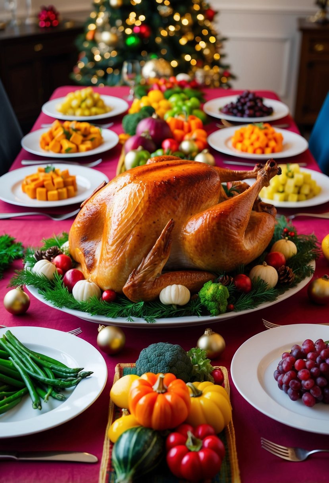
- Distance of the dinner fork seen at column 59, row 161 relative to the roasted turkey seen at column 170, row 227?
a. 329 centimetres
b. 80 centimetres
c. 667 centimetres
d. 162 centimetres
- b
- Quick question, how long is the silver cutlery seen at column 252, row 163?
a. 21 centimetres
b. 30 centimetres
- a
- Estimate the actual length of the dinner fork seen at column 59, row 161.
a. 39 centimetres
b. 20 centimetres
c. 76 centimetres
- b
- Can the hand, opened 30 centimetres, get around the roasted turkey seen at column 170, row 227?
a. No
b. Yes
- b
